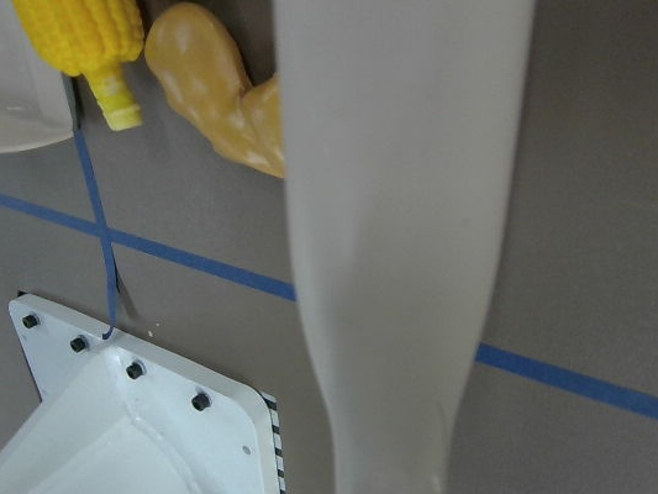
* **depth order the spot at pixel [11, 368] vs the spot at pixel [641, 24] - farther:** the spot at pixel [11, 368]
* **the spot at pixel [408, 109] distance from the spot at pixel [641, 24]:** 0.071 m
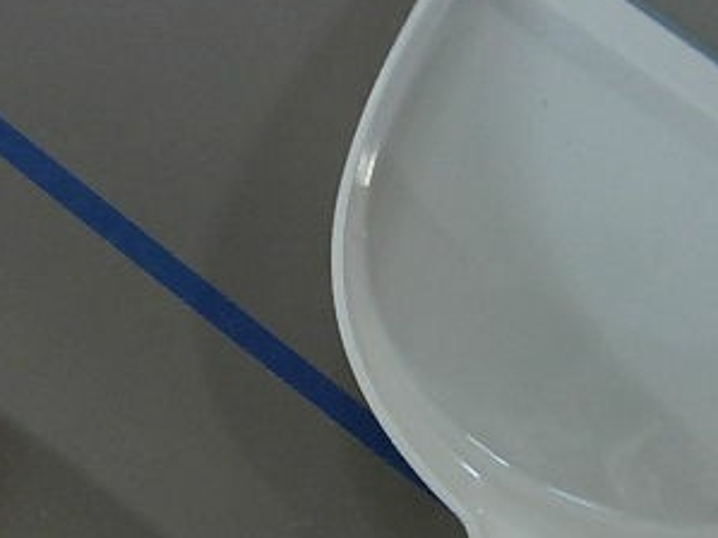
* **the spot at pixel [279, 116] distance from the spot at pixel [61, 452]:** 0.133 m
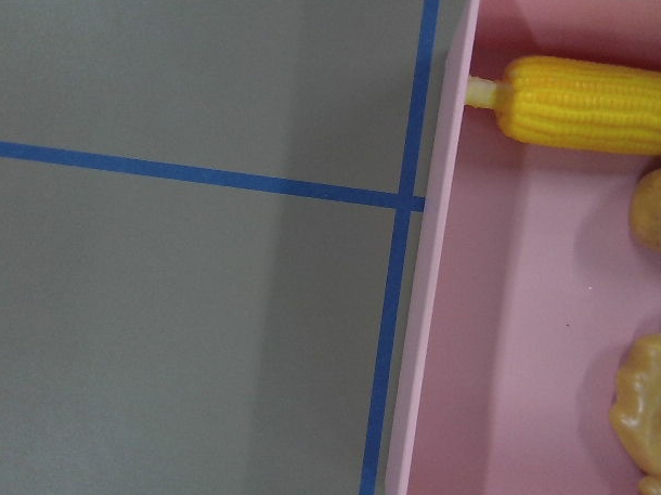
* **the spot at pixel [277, 50] distance from the spot at pixel [567, 177]:** 0.205 m
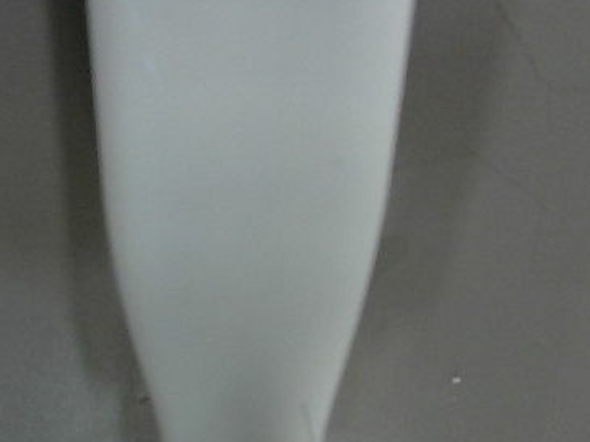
* **the spot at pixel [78, 33] distance from the spot at pixel [132, 174]:** 0.028 m
